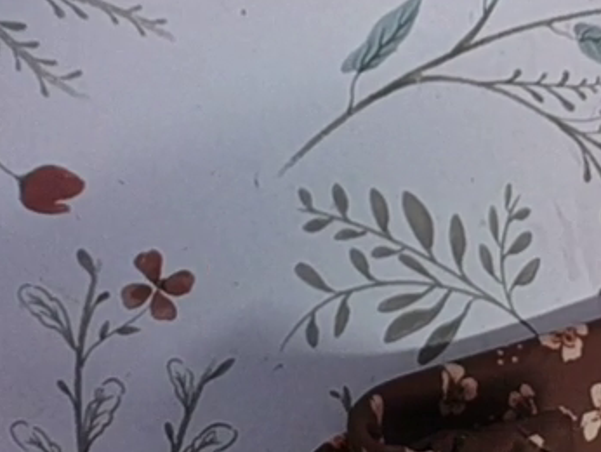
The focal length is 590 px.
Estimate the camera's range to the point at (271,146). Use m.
0.108 m.

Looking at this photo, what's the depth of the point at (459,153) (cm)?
I'd estimate 11.4 cm.

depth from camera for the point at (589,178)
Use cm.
About 11.9 cm.

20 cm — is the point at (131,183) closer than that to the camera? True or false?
True.

